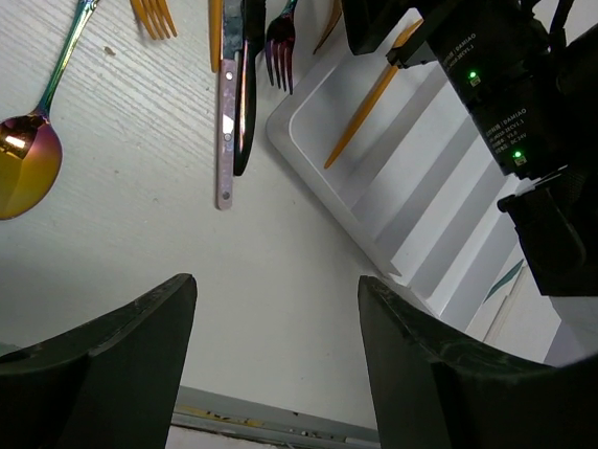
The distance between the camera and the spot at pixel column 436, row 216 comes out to 493mm.
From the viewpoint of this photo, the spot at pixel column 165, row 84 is 296mm away.
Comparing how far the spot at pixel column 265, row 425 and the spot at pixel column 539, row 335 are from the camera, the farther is the spot at pixel column 539, row 335.
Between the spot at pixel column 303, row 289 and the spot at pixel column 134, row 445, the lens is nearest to the spot at pixel column 134, row 445.
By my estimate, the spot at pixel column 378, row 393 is 115mm from the camera.
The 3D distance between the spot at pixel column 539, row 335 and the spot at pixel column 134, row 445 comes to 806mm.
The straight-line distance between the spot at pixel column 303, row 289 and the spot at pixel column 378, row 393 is 289mm.
